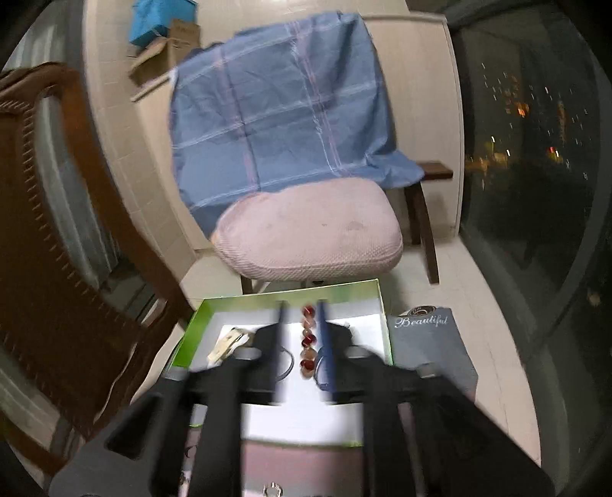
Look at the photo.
### Which is farther from the spot the photo was taken from, the point at (300, 60) or the point at (116, 219)?
The point at (300, 60)

### Please tell me the depth of the green box near (191, 325) as seen from the camera.
0.312 m

### the depth at the point at (215, 158)?
0.888 m

